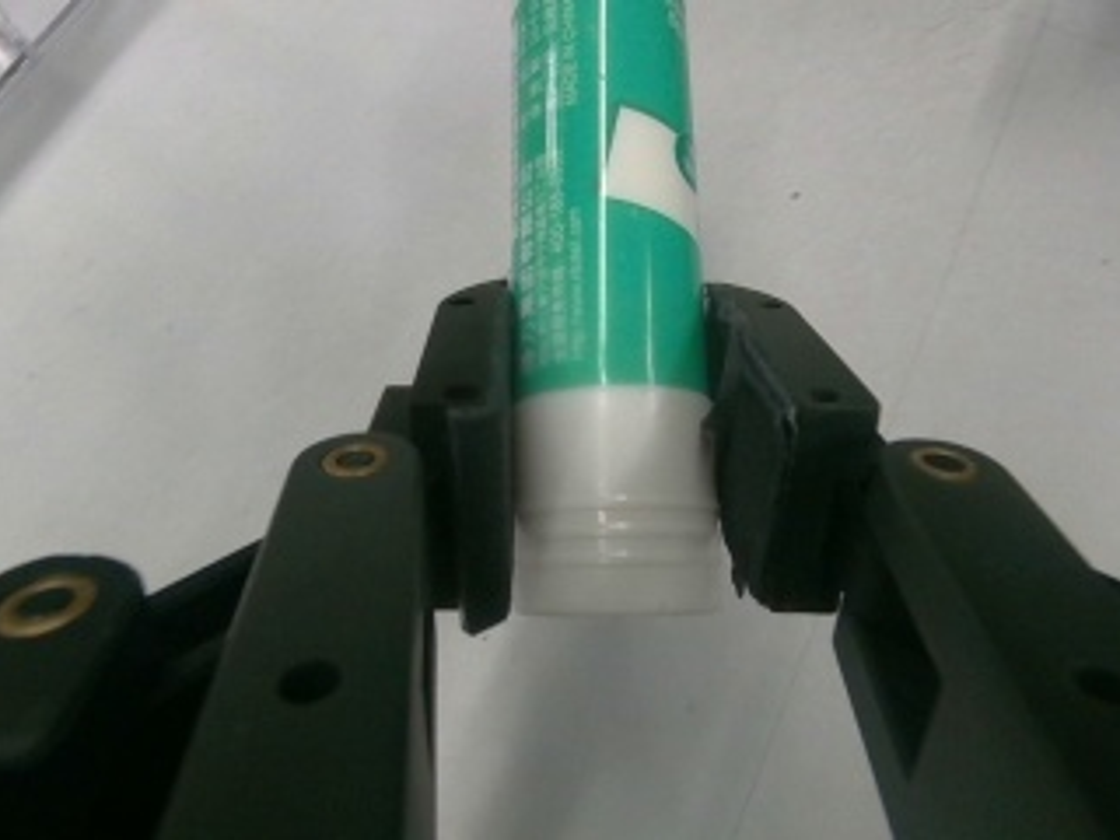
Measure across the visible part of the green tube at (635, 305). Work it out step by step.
True span ≈ 2.1 cm
Opposite edges: (516, 307), (702, 305)
Span in pixels = sqrt((702 - 516)^2 + (307 - 305)^2) = 186 px
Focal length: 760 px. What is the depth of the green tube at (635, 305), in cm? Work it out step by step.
Distance = focal length * true span / span in pixels = 760 * 2.1 / 186 = 8.6 cm
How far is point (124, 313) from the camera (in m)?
0.172
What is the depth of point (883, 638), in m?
0.068
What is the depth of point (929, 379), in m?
0.170
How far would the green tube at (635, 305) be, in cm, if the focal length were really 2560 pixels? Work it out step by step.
Distance = focal length * true span / span in pixels = 2560 * 2.1 / 186 = 28.9 cm
